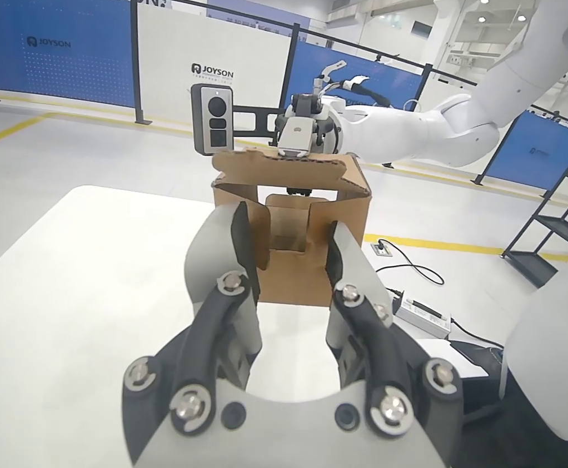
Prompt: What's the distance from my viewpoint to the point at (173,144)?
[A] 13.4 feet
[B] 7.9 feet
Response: [B] 7.9 feet

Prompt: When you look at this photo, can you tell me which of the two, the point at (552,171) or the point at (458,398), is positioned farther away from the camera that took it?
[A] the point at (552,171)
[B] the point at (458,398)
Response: [A] the point at (552,171)

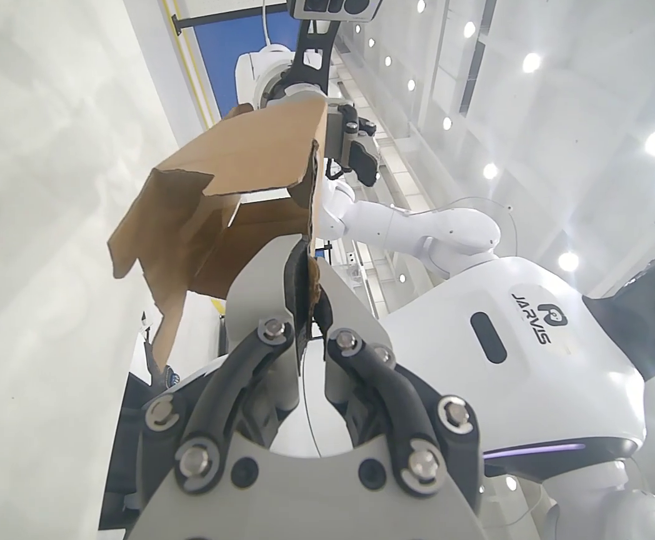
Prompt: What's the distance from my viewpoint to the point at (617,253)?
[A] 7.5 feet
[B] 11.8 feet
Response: [B] 11.8 feet

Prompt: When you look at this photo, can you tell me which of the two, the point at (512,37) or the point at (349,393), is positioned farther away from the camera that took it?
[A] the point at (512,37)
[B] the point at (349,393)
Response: [A] the point at (512,37)

